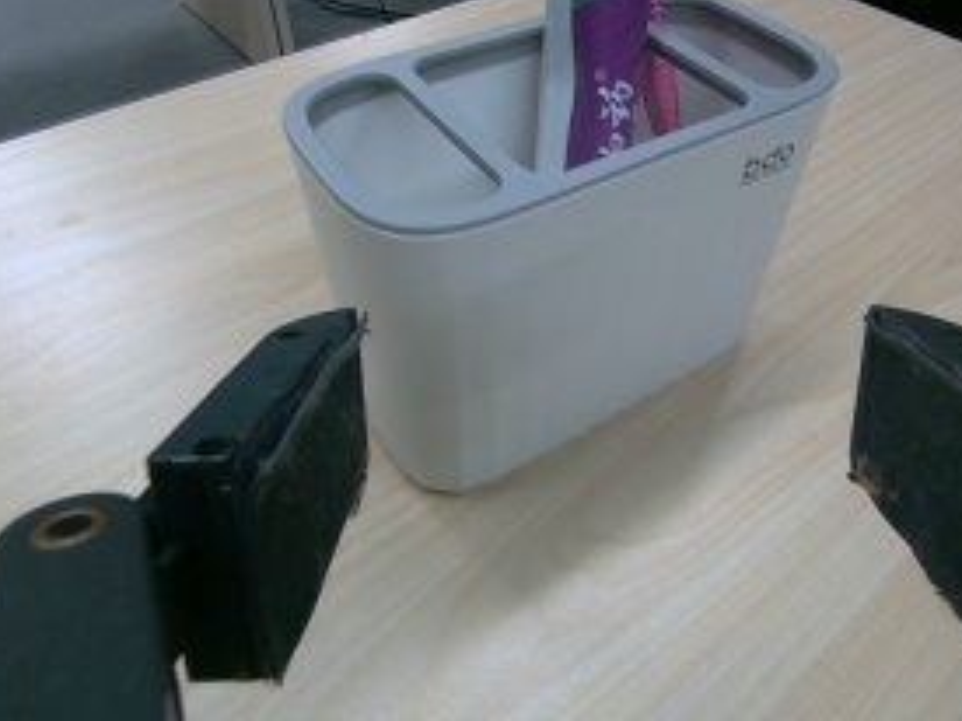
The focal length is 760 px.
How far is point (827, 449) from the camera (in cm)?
26.1
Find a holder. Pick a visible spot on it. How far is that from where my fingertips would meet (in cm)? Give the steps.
Where the fingertips would meet: pixel (617, 351), depth ≈ 11.4 cm
Holder: pixel (554, 264), depth ≈ 18.5 cm
Forward = object depth - fingertip depth = 18.5 - 11.4 = 7.1 cm
Right of the fingertips ≈ -0.9 cm
Down from the fingertips ≈ -1.7 cm
Total distance = √(forward² + right² + down²) = √(7.1² + (-0.9)² + (-1.7)²) = 7.4 cm
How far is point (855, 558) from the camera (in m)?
0.232
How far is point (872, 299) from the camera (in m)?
0.317
